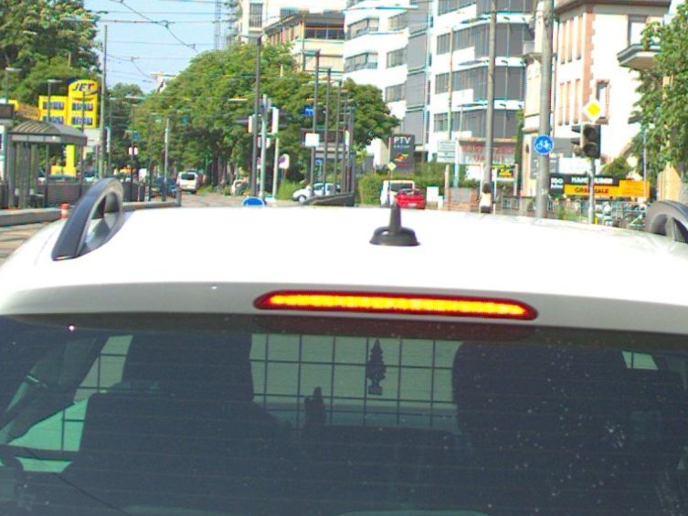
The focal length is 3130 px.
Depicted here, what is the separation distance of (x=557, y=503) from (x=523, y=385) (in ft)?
0.69

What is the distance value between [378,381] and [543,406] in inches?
8.6

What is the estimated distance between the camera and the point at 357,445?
377cm

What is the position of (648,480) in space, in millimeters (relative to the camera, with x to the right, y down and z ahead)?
(374, 272, 3844)

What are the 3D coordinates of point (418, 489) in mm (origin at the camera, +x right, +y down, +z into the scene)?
(90, 279, 3789)

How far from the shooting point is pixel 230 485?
3671mm

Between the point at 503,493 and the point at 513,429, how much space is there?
0.10 m

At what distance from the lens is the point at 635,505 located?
3666 mm

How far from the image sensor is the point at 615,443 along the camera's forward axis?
3723mm

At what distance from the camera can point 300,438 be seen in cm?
384

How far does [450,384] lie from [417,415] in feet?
0.20

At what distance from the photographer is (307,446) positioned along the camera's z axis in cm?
378

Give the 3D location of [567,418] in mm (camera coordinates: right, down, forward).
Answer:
(273, 195, 3816)

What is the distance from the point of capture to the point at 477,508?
3.88 meters

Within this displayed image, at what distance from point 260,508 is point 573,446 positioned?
1.43ft

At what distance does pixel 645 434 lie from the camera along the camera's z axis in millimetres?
3896

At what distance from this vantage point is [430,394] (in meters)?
3.92

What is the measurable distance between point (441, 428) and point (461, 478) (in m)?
0.07
